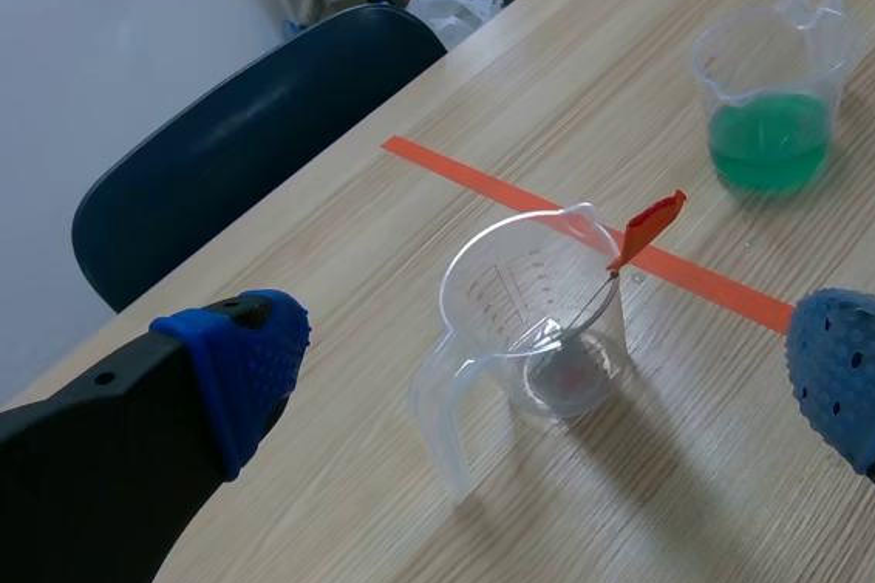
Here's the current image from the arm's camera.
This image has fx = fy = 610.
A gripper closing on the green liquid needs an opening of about 7.1 cm.
